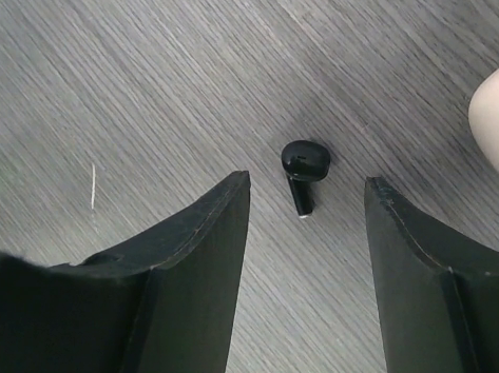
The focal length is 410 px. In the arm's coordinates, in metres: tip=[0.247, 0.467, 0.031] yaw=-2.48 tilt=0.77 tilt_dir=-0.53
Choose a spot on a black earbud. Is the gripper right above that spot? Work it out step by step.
Black earbud: at (305, 158)
Spot straight below the gripper: (306, 183)
Gap right in the image ≈ 0.000 m
Gap up in the image ≈ 0.009 m
Image right, in the arm's axes = (cos(yaw), sin(yaw)) = (cos(-2.48), sin(-2.48)) = (-0.789, -0.614)
Image up, in the arm's axes = (-sin(yaw), cos(yaw)) = (0.614, -0.789)
Move = gap right × image right + gap up × image up = 0.000 × (-0.789, -0.614) + 0.009 × (0.614, -0.789) = (0.006, -0.007) m
New position = tip + move = (0.247, 0.467) + (0.006, -0.007) = (0.253, 0.460) m
Distance to move = √(0.006² + (-0.007)²) = 0.009 m
Lined up (within 0.02 m)? 0.009 < 0.02, so yes
